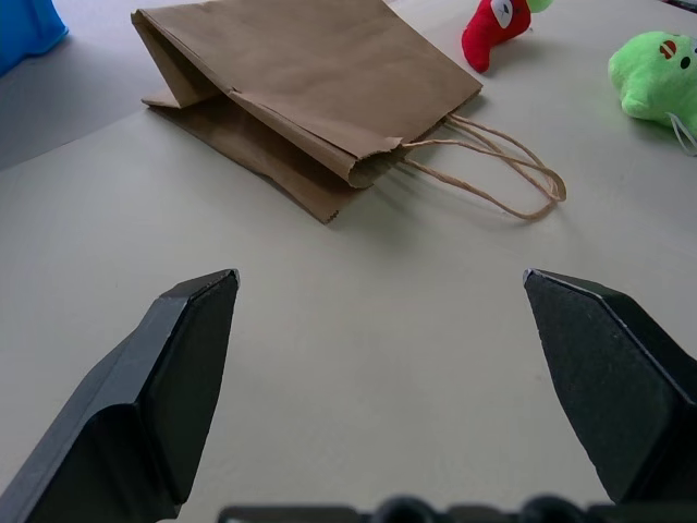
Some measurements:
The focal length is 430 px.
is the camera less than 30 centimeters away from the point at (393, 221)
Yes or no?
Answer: yes
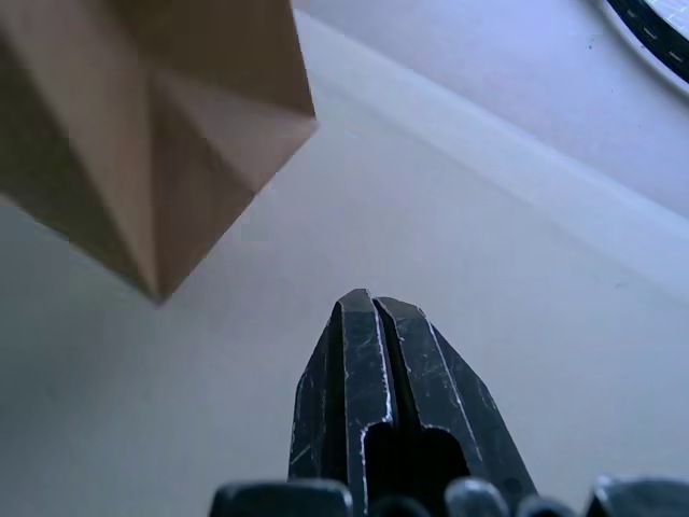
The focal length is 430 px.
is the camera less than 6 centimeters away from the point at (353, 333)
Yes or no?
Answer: no
